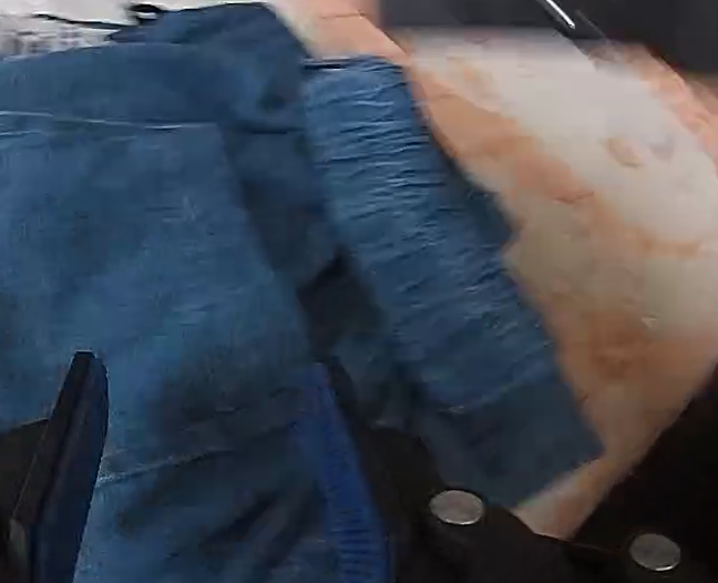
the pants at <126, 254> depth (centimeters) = 15.4
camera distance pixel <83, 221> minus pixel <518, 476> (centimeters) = -3.3
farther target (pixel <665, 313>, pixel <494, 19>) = pixel <665, 313>
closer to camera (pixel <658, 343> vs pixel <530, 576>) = pixel <530, 576>
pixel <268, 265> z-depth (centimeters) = 16.4
